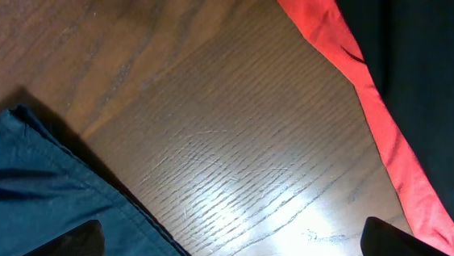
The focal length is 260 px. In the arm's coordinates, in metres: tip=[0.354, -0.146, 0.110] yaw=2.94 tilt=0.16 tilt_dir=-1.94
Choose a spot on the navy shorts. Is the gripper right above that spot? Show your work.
Navy shorts: pixel (47, 211)
Going straight down, the gripper lands at: (227, 146)
Gap right in the image ≈ -0.159 m
Gap up in the image ≈ -0.061 m
Image right, in the arm's axes = (cos(yaw), sin(yaw)) = (cos(2.94), sin(2.94)) = (-0.980, 0.200)
Image up, in the arm's axes = (-sin(yaw), cos(yaw)) = (-0.200, -0.980)
Move = gap right × image right + gap up × image up = -0.159 × (-0.980, 0.200) + (-0.061) × (-0.200, -0.980) = (0.168, 0.028) m
Target = tip + move = (0.354, -0.146) + (0.168, 0.028) = (0.522, -0.118) m
Distance to move = √(0.168² + 0.028²) = 0.170 m
Lined up (within 0.02 m)? 0.170 ≥ 0.02, so no
